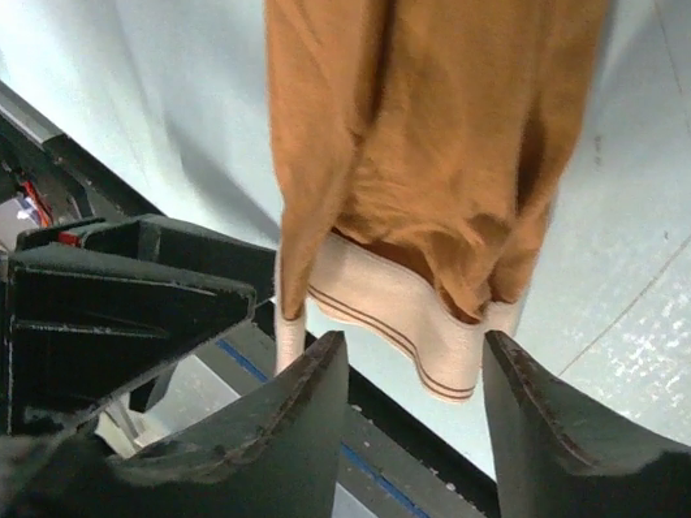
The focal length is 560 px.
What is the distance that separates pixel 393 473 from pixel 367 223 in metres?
0.209

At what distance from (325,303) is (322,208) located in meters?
0.049

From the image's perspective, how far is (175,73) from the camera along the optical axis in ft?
0.811

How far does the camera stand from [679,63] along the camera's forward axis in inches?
4.25

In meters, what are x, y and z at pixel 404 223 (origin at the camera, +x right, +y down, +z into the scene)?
(0.019, -0.011, 0.172)

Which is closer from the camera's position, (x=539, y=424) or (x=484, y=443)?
(x=539, y=424)

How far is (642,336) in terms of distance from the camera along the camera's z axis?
153 millimetres

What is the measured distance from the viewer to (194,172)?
288mm

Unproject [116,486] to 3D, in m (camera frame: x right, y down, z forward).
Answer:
(-0.015, 0.016, 0.040)

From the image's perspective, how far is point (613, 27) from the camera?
114 millimetres

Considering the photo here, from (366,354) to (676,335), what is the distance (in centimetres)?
15.6

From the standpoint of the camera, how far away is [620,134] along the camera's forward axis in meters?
0.125

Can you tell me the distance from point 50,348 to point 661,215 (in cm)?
20.5

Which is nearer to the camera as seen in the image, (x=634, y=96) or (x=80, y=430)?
(x=634, y=96)

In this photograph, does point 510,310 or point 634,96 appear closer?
point 634,96

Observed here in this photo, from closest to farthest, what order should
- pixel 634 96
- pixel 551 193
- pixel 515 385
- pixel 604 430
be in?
pixel 604 430, pixel 515 385, pixel 634 96, pixel 551 193

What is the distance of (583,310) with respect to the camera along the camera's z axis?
0.534 ft

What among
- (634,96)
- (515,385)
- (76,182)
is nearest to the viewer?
(515,385)

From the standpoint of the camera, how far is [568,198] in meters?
0.145

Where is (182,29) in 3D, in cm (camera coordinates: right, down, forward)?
(-6.1, -8.7, 22.4)

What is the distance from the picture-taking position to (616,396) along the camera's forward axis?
6.83 inches

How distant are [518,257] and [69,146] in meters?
0.342

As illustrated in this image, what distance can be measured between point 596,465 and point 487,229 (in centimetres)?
9.5
